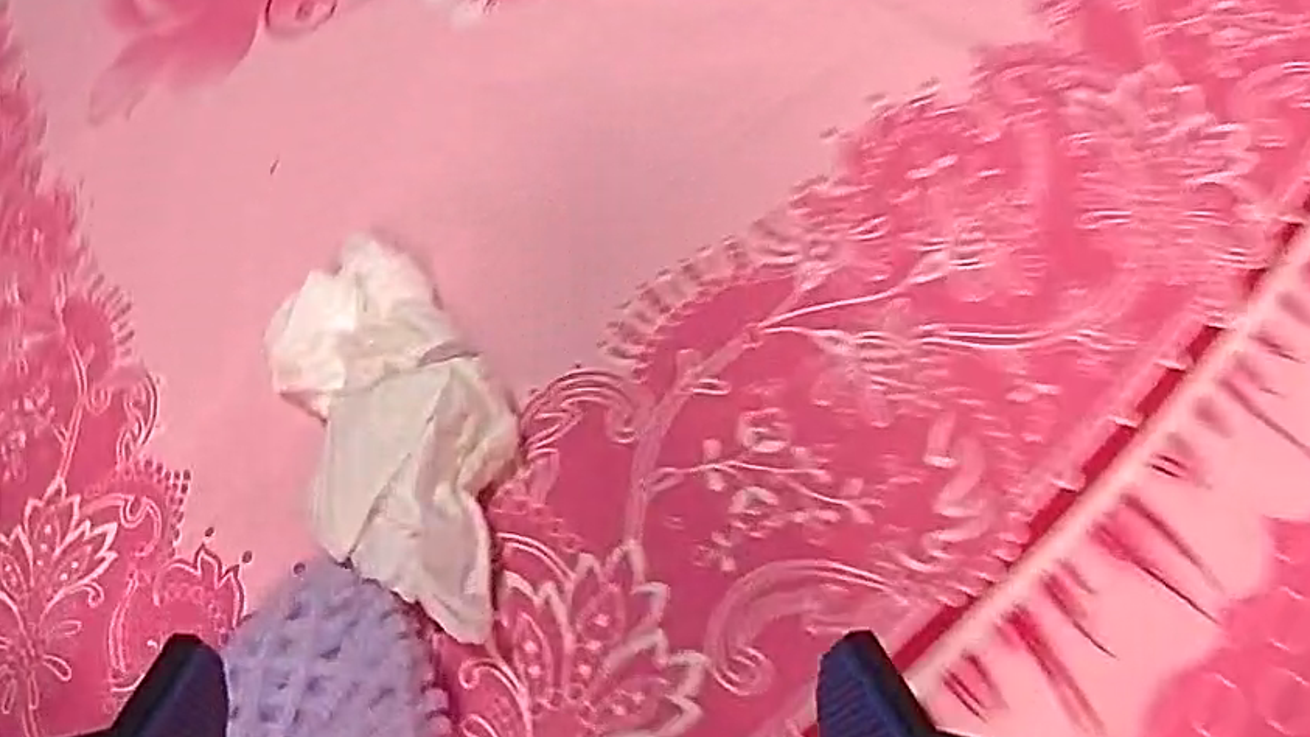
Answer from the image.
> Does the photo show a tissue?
Yes.
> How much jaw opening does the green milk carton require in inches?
Not found.
